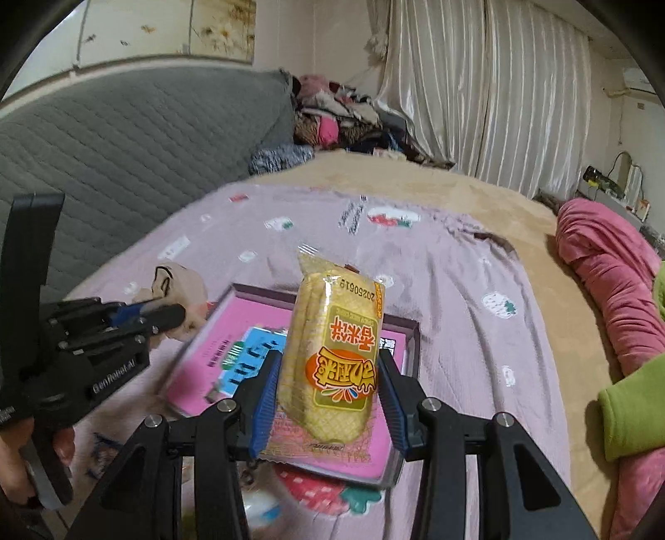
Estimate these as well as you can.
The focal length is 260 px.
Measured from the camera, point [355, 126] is 59in away.
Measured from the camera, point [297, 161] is 46in away.
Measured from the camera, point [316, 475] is 9in away.
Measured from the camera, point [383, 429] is 10in away.
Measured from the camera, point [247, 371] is 12in away.
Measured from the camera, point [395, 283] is 17in away.
